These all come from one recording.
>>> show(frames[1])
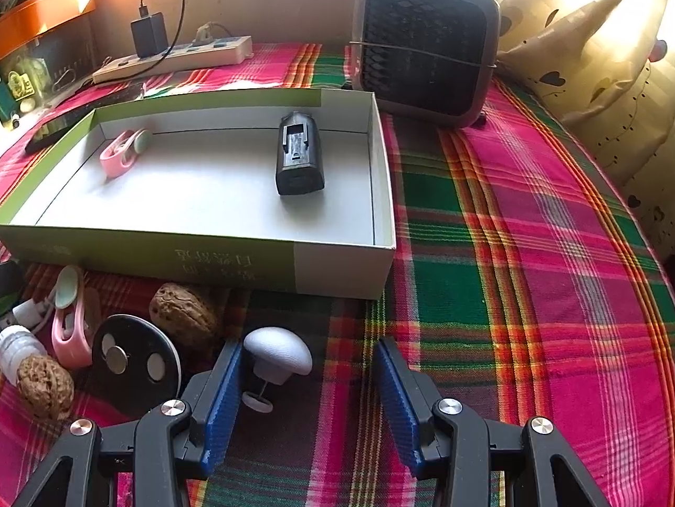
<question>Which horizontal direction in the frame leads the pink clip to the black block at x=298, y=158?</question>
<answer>Right.</answer>
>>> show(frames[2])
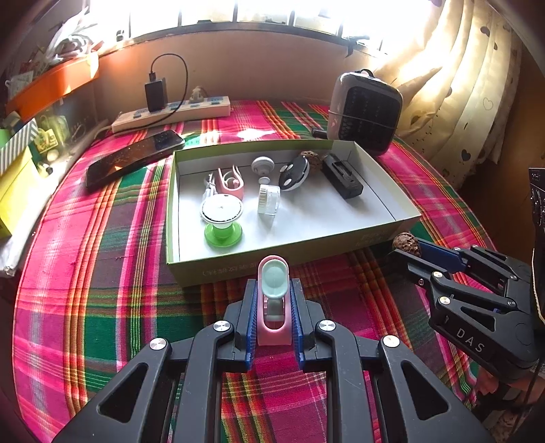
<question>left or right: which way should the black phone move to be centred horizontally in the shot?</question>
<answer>Right.</answer>
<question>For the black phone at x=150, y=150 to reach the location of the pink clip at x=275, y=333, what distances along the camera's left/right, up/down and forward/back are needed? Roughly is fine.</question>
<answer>Right: 18 centimetres, down: 17 centimetres, back: 16 centimetres.</answer>
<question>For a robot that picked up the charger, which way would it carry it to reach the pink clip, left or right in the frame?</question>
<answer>Right.</answer>
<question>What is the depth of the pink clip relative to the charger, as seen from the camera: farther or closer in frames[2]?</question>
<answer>Closer.</answer>
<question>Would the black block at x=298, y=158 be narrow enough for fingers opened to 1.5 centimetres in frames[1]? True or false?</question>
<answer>False.</answer>
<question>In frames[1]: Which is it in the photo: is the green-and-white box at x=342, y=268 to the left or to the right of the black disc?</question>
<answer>Right.</answer>
